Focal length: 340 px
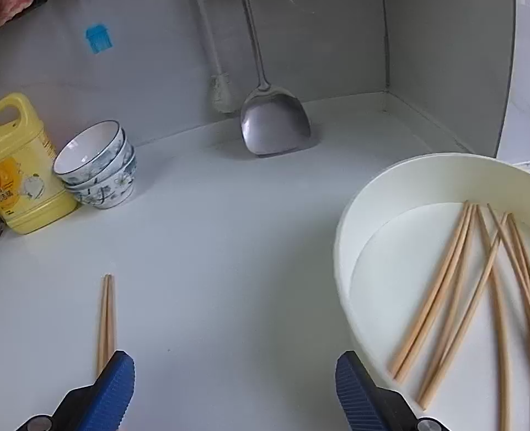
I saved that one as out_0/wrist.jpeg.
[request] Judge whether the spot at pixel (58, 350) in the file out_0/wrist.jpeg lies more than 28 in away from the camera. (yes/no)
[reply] No
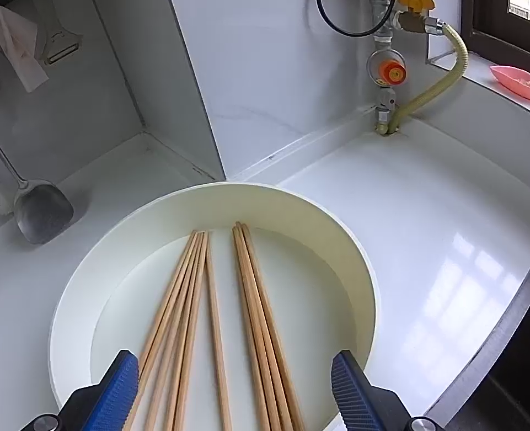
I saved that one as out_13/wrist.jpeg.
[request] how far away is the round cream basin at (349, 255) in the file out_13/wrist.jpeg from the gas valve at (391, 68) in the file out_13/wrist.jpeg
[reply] 10.8 in
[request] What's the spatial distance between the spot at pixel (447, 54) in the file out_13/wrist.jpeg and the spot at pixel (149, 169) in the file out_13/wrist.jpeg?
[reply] 21.0 in
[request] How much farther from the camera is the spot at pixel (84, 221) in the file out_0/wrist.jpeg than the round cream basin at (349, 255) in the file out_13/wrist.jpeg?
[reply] 6.8 in
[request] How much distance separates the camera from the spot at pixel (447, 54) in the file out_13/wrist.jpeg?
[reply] 17.4 in
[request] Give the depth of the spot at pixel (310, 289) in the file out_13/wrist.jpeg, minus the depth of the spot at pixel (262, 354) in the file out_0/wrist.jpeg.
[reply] 1.9 in
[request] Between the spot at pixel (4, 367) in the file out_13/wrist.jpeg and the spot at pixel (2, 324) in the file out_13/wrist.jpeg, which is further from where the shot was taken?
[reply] The spot at pixel (2, 324) in the file out_13/wrist.jpeg
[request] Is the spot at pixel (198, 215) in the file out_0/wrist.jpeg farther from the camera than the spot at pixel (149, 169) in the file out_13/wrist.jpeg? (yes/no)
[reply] No
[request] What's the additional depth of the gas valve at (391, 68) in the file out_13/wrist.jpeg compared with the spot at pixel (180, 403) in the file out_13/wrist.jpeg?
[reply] 6.0 in
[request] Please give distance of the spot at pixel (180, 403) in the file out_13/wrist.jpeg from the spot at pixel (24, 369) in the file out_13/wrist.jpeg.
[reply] 9.5 in
